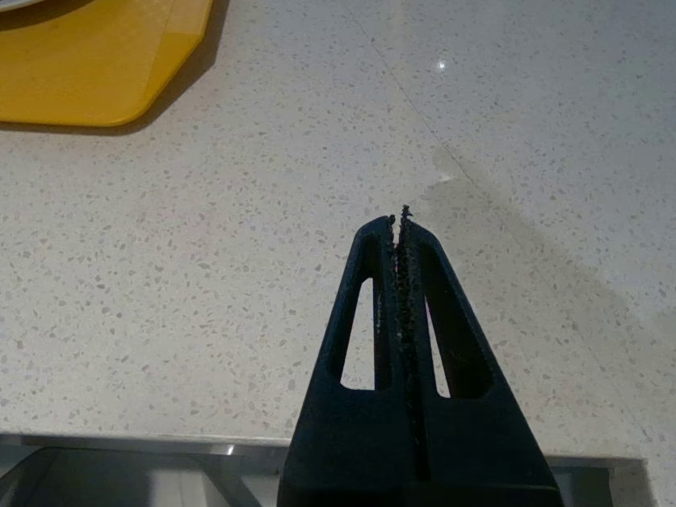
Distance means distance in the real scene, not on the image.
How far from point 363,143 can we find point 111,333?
7.11 inches

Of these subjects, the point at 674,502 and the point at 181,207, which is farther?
the point at 181,207

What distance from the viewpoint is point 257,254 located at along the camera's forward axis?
0.283 m

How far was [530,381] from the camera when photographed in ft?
0.849

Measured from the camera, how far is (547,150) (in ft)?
1.087

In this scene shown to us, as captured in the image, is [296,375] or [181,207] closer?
[296,375]

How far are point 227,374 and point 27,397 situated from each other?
94mm

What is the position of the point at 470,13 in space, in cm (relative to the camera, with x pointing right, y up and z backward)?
(10.0, 18.1, -39.2)

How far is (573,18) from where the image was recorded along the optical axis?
39.4 cm

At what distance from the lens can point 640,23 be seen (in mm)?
395

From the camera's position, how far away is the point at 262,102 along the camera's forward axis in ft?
1.104

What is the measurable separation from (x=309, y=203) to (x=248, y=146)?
5.6 cm

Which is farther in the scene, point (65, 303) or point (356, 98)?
point (356, 98)

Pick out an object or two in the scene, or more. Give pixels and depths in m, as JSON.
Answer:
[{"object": "tray", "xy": [26, 69], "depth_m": 0.339}]

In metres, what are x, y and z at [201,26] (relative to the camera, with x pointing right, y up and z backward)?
(-0.086, 0.143, -0.330)

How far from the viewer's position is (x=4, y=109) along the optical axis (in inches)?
12.52

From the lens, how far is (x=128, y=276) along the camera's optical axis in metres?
0.273

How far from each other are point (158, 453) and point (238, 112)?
0.205m
